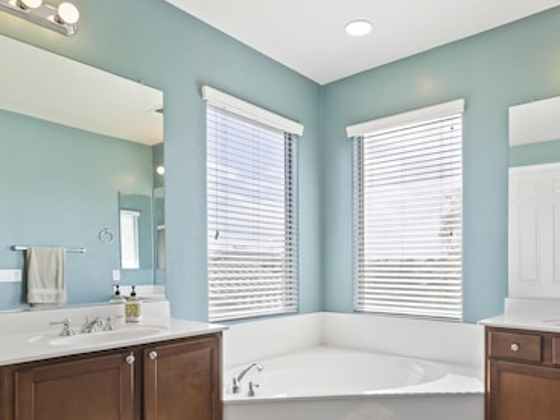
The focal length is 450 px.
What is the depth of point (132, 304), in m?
2.279
